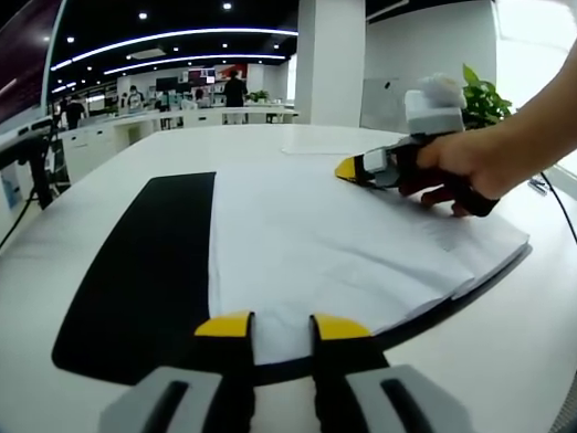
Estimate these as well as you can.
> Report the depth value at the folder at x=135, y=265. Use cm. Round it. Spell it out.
fifteen centimetres
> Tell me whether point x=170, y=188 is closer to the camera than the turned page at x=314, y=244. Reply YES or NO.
NO
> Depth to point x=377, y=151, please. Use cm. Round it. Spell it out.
twenty-four centimetres
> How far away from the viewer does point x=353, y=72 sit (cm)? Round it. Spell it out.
two hundred forty-eight centimetres
